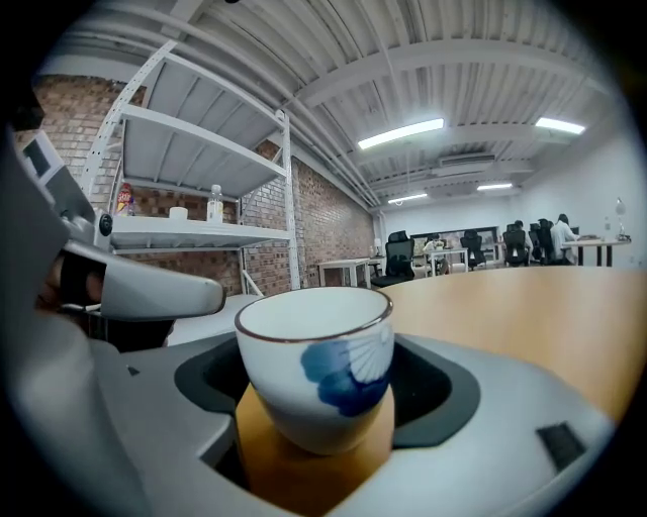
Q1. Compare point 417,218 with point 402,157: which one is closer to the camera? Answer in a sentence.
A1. Measured from the camera, the closer of point 417,218 and point 402,157 is point 402,157.

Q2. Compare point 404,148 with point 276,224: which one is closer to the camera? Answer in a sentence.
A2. Measured from the camera, the closer of point 404,148 and point 276,224 is point 276,224.

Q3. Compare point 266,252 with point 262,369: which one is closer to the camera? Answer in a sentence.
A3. Measured from the camera, the closer of point 266,252 and point 262,369 is point 262,369.

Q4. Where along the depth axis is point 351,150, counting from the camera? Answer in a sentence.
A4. The scene depth at point 351,150 is 2.50 metres.

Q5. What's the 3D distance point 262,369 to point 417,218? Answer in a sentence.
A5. The estimated distance from point 417,218 to point 262,369 is 5.01 metres.

